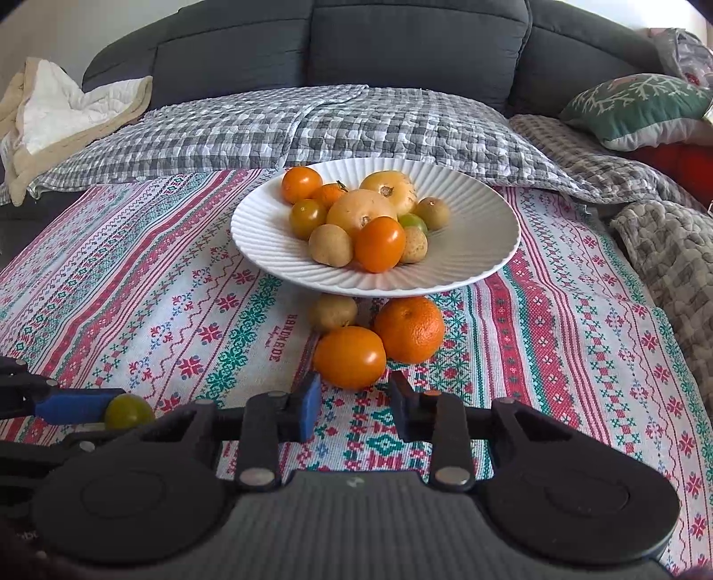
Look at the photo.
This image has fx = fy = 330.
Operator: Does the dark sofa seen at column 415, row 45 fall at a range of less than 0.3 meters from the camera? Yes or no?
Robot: No
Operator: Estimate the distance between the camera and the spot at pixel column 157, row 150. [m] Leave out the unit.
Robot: 0.414
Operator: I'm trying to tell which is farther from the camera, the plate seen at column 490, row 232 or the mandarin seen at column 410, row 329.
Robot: plate
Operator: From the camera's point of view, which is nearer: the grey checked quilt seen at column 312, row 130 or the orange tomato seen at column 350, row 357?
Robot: orange tomato
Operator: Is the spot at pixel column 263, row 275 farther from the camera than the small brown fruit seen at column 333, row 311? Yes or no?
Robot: Yes
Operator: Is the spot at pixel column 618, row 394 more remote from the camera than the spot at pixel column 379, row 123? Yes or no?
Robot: No
